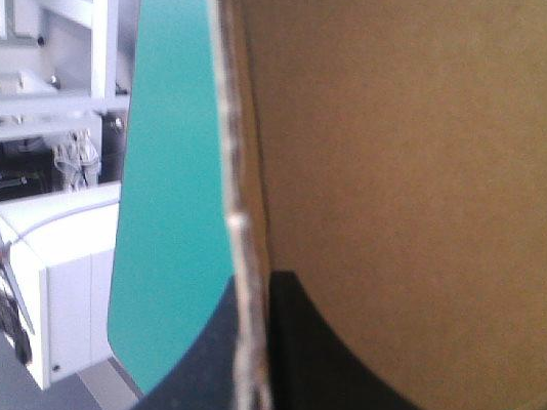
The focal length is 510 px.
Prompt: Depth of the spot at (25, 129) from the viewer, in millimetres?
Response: Approximately 1655 mm.

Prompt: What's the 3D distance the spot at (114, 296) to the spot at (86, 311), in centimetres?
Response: Approximately 86.0 cm.

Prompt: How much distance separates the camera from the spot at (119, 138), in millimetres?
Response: Approximately 1920 mm.

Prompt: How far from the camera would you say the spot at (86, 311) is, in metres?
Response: Approximately 1.432 m.

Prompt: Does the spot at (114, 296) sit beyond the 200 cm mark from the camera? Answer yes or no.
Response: No.

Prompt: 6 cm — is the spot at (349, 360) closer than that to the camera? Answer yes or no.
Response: No.

